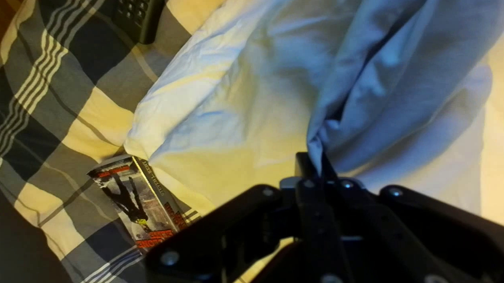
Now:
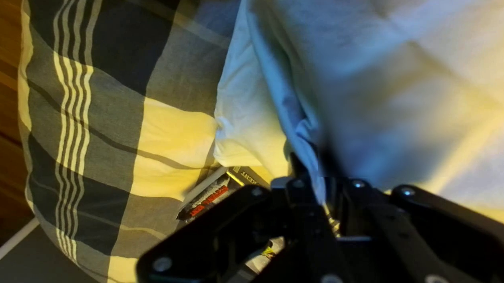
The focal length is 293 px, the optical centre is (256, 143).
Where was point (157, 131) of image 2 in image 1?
[96, 110]
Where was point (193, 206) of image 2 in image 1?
[102, 170]
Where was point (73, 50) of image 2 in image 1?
[58, 35]
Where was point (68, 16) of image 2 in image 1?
[63, 15]
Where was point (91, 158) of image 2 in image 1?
[42, 106]
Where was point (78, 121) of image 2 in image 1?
[43, 77]
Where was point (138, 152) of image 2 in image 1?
[78, 117]
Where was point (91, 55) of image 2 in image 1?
[69, 44]
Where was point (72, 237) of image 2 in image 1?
[1, 155]
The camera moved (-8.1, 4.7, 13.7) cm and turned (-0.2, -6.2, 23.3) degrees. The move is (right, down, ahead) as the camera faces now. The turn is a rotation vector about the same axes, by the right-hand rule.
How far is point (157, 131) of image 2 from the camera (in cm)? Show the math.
Same point in image 1: (96, 110)
Lens distortion: small
Corrected for the turn = (96, 110) rotated by (0.2, 6.2, -23.3) degrees = (134, 167)
Shift in y = 167 - 131 = 36 px
Pixels from centre = 167 - 143 = 24 px
Depth = (focal length · move down - pixels from centre · move ahead) / shift = (293 · 4.7 - 24 · 13.7) / 36 = (1377.1 - 328.8) / 36 = 1048.3 / 36 = 29.1 cm
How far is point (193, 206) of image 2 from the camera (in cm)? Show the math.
Same point in image 1: (102, 170)
Lens distortion: small
Corrected for the turn = (102, 170) rotated by (0.2, 6.2, -23.3) degrees = (161, 218)
Shift in x = 161 - 193 = -32 px
Pixels from centre = 161 - 256 = -95 px
Depth = (focal length · move right - pixels from centre · move ahead) / shift = (293 · (-8.1) - (-95) · 13.7) / (-32) = (-2373.3 - (-1301.5)) / (-32) = -1071.8 / (-32) = 33.5 cm
